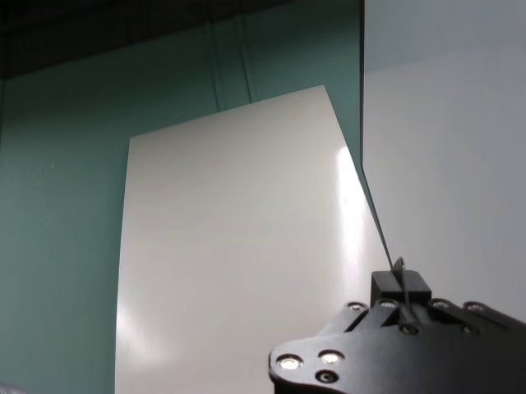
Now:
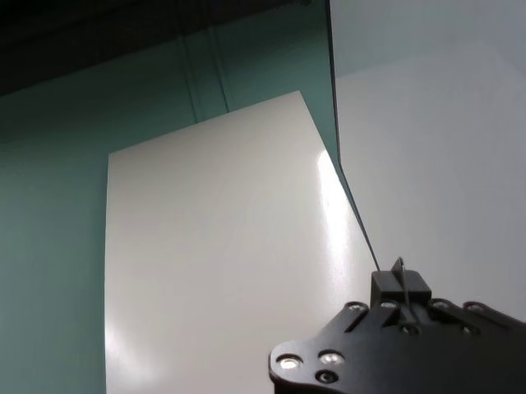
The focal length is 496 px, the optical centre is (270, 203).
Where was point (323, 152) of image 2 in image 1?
[343, 148]
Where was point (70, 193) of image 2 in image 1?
[90, 174]
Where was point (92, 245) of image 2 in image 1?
[109, 226]
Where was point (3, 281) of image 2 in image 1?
[20, 257]
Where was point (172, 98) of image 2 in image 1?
[195, 85]
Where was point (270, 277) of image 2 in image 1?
[283, 270]
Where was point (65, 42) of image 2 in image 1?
[93, 23]
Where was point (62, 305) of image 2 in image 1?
[76, 284]
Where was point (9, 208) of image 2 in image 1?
[30, 185]
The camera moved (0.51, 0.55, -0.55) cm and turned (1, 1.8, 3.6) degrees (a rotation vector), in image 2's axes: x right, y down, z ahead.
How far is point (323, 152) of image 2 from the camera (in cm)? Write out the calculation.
Match in image 1: (343, 148)
Lens distortion: small
Corrected for the turn = (343, 148) rotated by (-1, -1.8, -3.6) degrees = (324, 153)
Disparity in x = 324 − 323 = 1 px, too small to triangulate
Depth by eye ≈ 193.1 cm
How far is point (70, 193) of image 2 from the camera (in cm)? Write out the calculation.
Match in image 1: (90, 174)
Lens distortion: small
Corrected for the turn = (90, 174) rotated by (-1, -1.8, -3.6) degrees = (71, 194)
Disparity in x = 71 − 70 = 1 px, too small to triangulate
Depth by eye ≈ 227.9 cm
